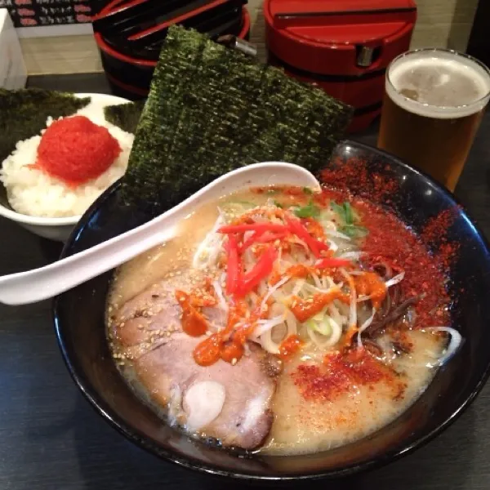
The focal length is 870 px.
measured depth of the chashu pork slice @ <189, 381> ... 42 cm
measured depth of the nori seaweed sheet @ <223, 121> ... 48 cm
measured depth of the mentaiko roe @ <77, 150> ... 51 cm
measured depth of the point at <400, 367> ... 44 cm
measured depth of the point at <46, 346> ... 49 cm
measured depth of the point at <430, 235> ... 47 cm
